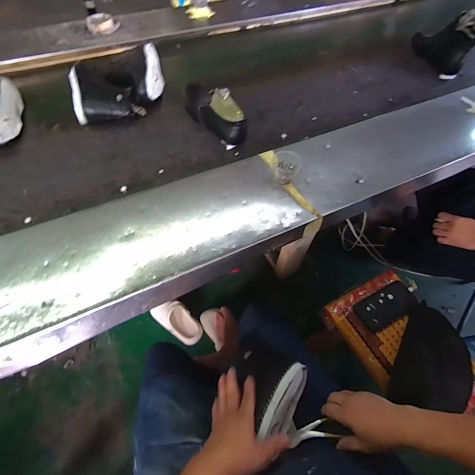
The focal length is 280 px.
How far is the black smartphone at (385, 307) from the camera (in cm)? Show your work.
Edge pixels: (361, 322), (410, 292)
True size across the line of sight ≈ 15.4 cm
Size in pixels = √((410 − 361)² + (322 − 292)²) = 57 px
Depth = focal length × true size / size in pixels = 280 × 15.4 / 57 = 75.6 cm
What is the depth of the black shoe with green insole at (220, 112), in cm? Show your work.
Edge pixels: (188, 84), (246, 136)
True size across the line of sight ≈ 21.5 cm
Size in pixels = √((246 − 188)² + (136 − 84)²) = 78 px
Depth = focal length × true size / size in pixels = 280 × 21.5 / 78 = 77.2 cm
